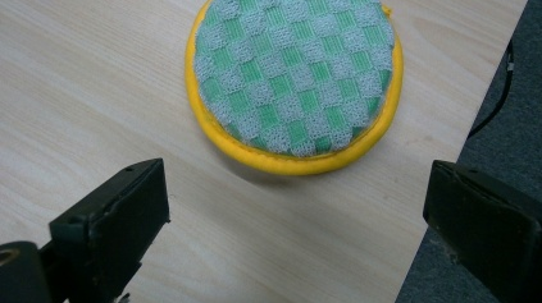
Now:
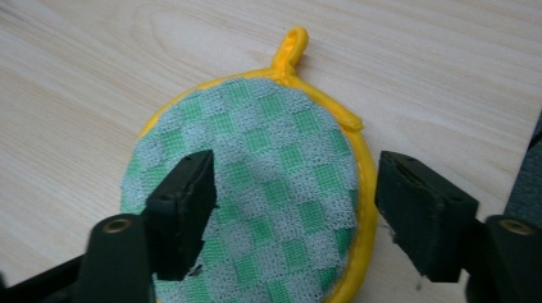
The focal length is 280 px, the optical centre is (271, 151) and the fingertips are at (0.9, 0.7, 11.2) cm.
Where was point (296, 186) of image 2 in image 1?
[349, 40]
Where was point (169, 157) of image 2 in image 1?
[243, 13]
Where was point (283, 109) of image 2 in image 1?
out of view
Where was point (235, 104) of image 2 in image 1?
out of view
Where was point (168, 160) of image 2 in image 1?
[242, 15]
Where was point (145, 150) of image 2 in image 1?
[222, 5]
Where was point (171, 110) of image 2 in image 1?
out of view
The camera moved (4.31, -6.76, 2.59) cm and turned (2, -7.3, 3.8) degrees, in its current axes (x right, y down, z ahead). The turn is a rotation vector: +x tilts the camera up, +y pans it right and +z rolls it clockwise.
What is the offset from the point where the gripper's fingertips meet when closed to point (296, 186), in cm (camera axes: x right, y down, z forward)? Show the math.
In image 1: (349, 40)
Lens distortion: small
With the camera's turn undone = (349, 40) rotated by (-2, 7.3, -3.8) degrees = (380, 40)
Shift in y = 40 - 186 = -146 px
Pixels from centre = 40 - 151 = -111 px
Depth = (focal length * move down - pixels from centre * move ahead) / shift = (280 * (-6.76) - (-111) * 2.59) / (-146) = (-1892.8 - (-287.49)) / (-146) = -1605.31 / (-146) = 11.0 cm
Right of the camera = (x - centre x) * depth / focal length = (296 - 271) * 11.0 / 280 = 1.0 cm
Down from the camera = (y - centre y) * depth / focal length = (186 - 151) * 11.0 / 280 = 1.4 cm
From the fingertips = (right, down, depth) - fingertips = (1.0, 1.4, 11.0) - (0.9, 0.7, 11.2) = (0.1, 0.7, -0.2) cm
Between the fingers? yes
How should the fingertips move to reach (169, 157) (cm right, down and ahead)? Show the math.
In image 1: (243, 13)
Lens distortion: small
With the camera's turn undone = (243, 13) rotated by (-2, 7.3, -3.8) degrees = (270, 27)
Shift in y = 27 - 157 = -130 px
Pixels from centre = 27 - 151 = -124 px
Depth = (focal length * move down - pixels from centre * move ahead) / shift = (280 * (-6.76) - (-124) * 2.59) / (-130) = (-1892.8 - (-321.16)) / (-130) = -1571.64 / (-130) = 12.1 cm
Right of the camera = (x - centre x) * depth / focal length = (169 - 271) * 12.1 / 280 = -4.4 cm
Down from the camera = (y - centre y) * depth / focal length = (157 - 151) * 12.1 / 280 = 0.3 cm
From the fingertips = (right, down, depth) - fingertips = (-4.4, 0.3, 12.1) - (0.9, 0.7, 11.2) = (-5.3, -0.4, 0.9) cm
Between the fingers? no
